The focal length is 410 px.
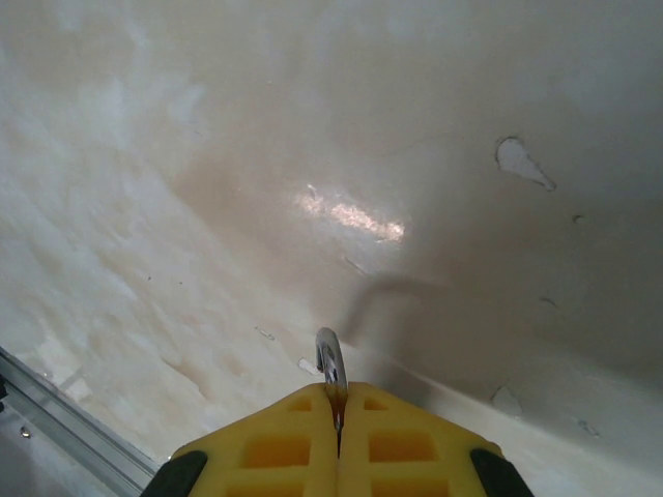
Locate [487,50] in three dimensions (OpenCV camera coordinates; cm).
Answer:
(2.6, -3.4, 6.7)

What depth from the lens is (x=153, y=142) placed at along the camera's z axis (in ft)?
0.377

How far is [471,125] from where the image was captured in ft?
0.239

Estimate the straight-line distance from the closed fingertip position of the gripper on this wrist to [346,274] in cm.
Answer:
3.1

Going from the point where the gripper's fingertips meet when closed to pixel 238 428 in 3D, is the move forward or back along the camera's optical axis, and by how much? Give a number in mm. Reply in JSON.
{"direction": "back", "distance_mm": 22}

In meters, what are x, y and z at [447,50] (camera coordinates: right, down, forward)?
(0.020, -0.035, 0.070)

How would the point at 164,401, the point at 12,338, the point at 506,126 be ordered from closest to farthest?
the point at 506,126, the point at 164,401, the point at 12,338

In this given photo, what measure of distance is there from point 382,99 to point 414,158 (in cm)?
1.3

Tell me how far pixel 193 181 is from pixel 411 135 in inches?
2.54

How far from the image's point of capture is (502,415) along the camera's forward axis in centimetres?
9.4

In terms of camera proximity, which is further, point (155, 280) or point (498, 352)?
point (155, 280)

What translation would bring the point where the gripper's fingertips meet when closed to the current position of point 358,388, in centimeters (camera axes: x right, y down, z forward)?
(0.5, -0.6, -0.7)

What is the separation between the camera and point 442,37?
0.228 feet

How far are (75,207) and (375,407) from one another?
0.133 m

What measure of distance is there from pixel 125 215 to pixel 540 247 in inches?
4.88

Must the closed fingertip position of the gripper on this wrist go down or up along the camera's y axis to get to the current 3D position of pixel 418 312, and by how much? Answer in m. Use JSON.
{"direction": "up", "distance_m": 0.022}

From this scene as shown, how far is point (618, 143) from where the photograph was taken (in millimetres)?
63

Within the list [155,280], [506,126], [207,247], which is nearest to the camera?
[506,126]

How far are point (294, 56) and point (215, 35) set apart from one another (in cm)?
2.1

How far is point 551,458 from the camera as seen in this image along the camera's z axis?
0.301ft

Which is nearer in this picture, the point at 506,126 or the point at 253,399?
the point at 506,126

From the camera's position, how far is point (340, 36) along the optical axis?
0.078 metres

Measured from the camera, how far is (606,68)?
6.0 cm

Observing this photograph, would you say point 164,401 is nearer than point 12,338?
Yes

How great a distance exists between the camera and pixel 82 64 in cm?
11.7

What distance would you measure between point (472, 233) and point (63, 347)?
216mm

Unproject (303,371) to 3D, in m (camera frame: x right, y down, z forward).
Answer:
(-0.009, 0.035, 0.122)
